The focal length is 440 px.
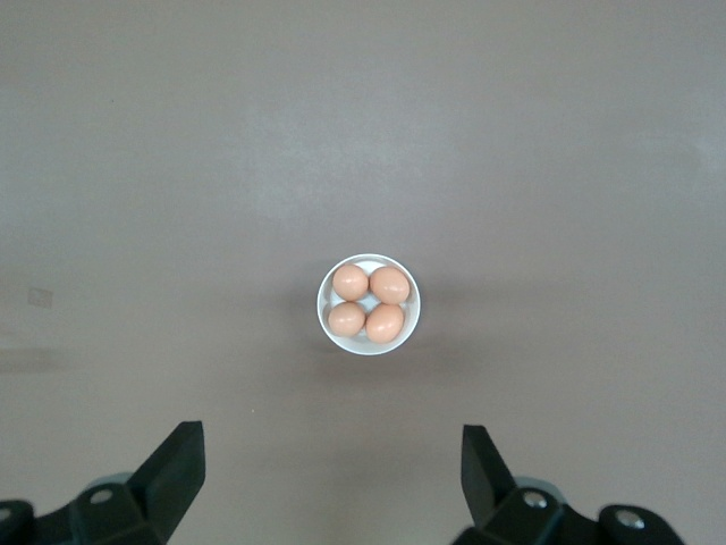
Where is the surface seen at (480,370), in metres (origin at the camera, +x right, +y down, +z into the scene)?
(0.149, 0.126, 0.572)

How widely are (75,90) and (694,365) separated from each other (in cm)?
85.6

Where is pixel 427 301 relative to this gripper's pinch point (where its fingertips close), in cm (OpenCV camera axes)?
(8.9, -2.5, 39.5)

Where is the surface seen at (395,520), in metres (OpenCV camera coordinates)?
(0.040, 0.338, 0.599)

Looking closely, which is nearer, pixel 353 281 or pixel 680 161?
pixel 353 281

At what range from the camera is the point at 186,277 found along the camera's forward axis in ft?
1.806

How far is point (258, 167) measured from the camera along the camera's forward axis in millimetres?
534

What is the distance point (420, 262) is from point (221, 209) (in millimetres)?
255

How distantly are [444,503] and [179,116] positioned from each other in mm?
607

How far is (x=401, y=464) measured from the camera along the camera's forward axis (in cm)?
58.8

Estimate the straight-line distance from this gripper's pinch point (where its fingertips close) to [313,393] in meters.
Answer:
0.424

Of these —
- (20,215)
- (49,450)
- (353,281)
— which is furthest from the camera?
(49,450)

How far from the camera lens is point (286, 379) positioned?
0.570 meters

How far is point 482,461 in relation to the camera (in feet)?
0.400

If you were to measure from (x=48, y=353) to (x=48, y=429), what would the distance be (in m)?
0.104

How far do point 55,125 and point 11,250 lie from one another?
6.49 inches

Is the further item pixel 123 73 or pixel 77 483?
pixel 77 483

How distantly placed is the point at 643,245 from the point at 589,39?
262 millimetres

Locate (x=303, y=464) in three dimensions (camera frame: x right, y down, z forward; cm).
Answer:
(-8.4, 25.5, 58.5)

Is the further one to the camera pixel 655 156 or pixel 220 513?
pixel 220 513

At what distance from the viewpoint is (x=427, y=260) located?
0.552 meters

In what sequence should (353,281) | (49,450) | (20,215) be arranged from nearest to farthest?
(353,281) → (20,215) → (49,450)

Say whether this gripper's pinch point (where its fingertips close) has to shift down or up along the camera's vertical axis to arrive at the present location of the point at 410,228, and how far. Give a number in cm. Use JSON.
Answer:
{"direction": "up", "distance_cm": 11.6}

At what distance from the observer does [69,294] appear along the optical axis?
0.551 meters

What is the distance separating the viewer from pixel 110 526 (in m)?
0.096

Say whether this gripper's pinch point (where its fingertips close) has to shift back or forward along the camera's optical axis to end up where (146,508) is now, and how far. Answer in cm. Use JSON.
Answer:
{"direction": "back", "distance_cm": 5.1}

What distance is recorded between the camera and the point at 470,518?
600mm
